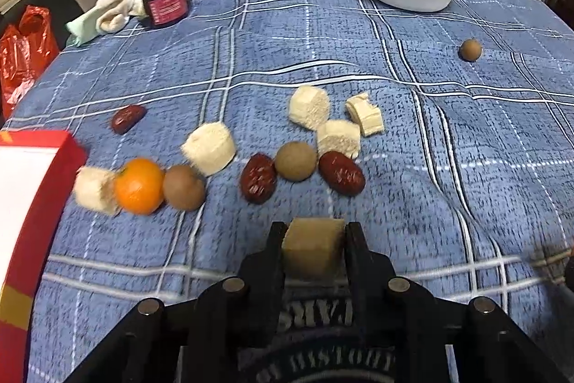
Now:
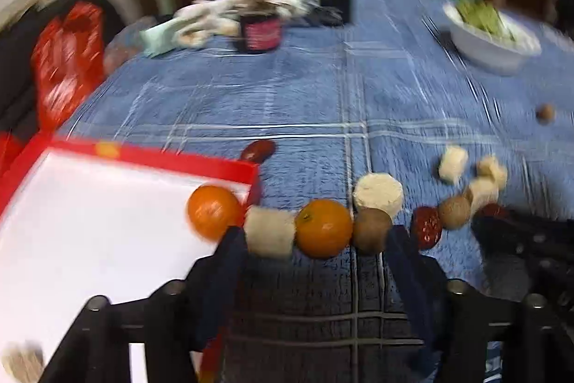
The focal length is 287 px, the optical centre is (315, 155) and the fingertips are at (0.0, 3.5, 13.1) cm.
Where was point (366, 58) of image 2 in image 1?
[260, 15]
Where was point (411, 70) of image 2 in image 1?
[304, 20]
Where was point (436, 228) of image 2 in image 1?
[262, 179]
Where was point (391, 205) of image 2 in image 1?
[210, 155]
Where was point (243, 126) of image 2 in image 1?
[127, 96]
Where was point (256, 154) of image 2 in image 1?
[124, 120]
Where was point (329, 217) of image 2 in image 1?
[138, 173]
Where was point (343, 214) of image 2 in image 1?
[155, 170]
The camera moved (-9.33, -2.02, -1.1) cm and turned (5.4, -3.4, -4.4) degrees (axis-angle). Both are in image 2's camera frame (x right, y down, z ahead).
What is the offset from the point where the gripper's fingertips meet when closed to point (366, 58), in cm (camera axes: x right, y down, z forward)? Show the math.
In image 1: (260, 15)
Lens distortion: too large to triangulate
Estimated depth ≈ 31.9 cm
Right of the camera ≈ 6.0 cm
Down from the camera ≈ -11.3 cm
From the fingertips = (right, down, depth) - fingertips = (6.0, -11.3, 31.9) - (0.0, 3.5, 13.1) = (6.0, -14.8, 18.8) cm
Would the fingertips close on that exact spot? no
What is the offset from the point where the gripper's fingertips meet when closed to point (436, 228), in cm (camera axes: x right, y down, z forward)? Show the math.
In image 1: (262, 179)
Lens distortion: noticeable, but triangulation still works here
With the camera's turn undone = (262, 179) rotated by (-5.4, 3.4, 4.4) degrees = (276, 203)
Disparity in x = 276 - 436 = -160 px
Pixels from centre = 276 - 315 = -39 px
Depth = (focal length * move right - pixels from centre * move ahead) / disparity = (287 * (-9.33) - (-39) * (-1.1)) / (-160) = (-2677.71 - 42.9) / (-160) = -2720.61 / (-160) = 17.0 cm
Right of the camera ≈ 7.8 cm
Down from the camera ≈ 4.7 cm
From the fingertips = (right, down, depth) - fingertips = (7.8, 4.7, 17.0) - (0.0, 3.5, 13.1) = (7.8, 1.2, 3.9) cm
Would the fingertips close on that exact spot? no
